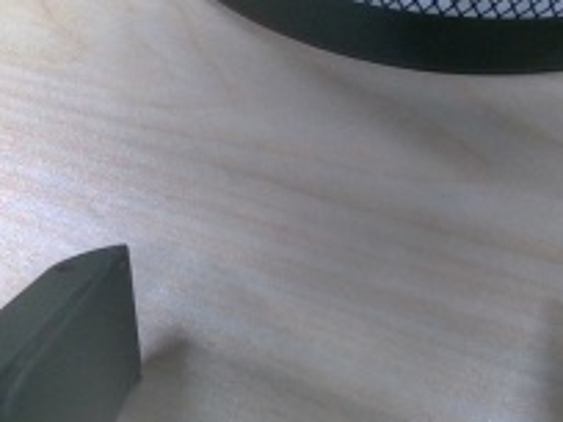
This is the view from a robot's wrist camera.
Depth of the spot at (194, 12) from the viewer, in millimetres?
about 151mm
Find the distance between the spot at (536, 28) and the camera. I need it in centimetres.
about 12.3cm
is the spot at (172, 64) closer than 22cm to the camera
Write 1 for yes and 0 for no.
1
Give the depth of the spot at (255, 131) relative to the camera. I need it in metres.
about 0.131m
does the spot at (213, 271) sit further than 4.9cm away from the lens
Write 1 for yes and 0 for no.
1
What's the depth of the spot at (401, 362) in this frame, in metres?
about 0.103m
